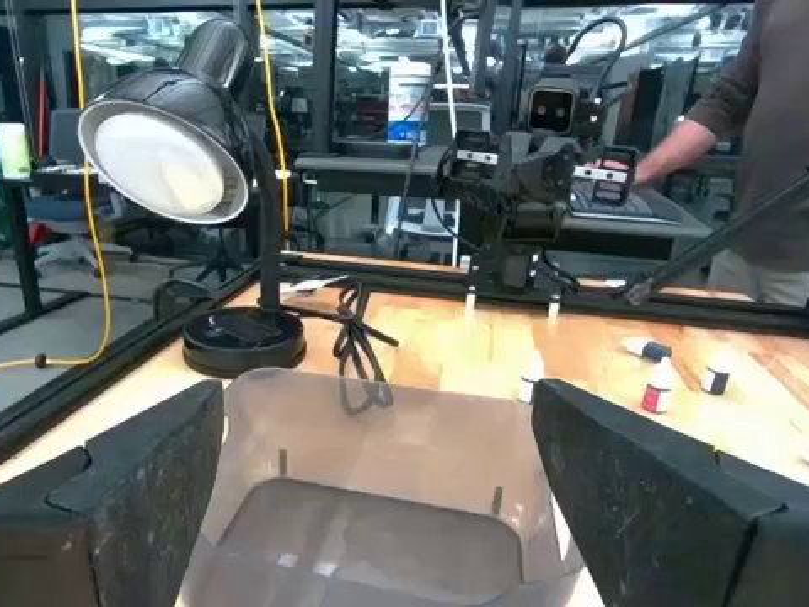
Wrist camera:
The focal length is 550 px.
up or down in the cam view to aim at the tray at column 364, row 504 down
After going 0.3 m forward, am I still short of the tray at column 364, row 504? no
